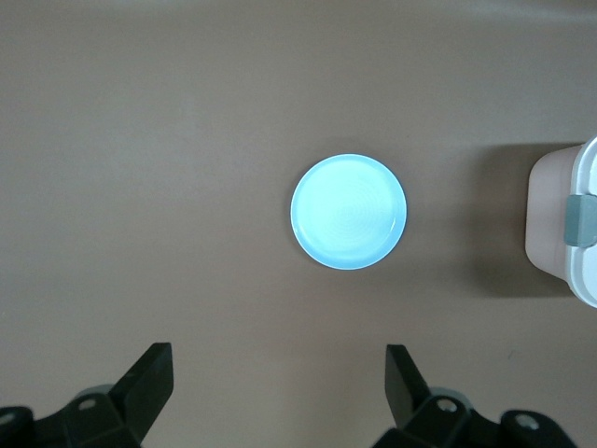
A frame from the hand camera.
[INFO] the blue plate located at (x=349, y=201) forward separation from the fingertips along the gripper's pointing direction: 43.5 centimetres
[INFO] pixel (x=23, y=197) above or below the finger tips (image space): above
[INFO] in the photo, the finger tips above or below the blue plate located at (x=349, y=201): below
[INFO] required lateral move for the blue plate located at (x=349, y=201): right
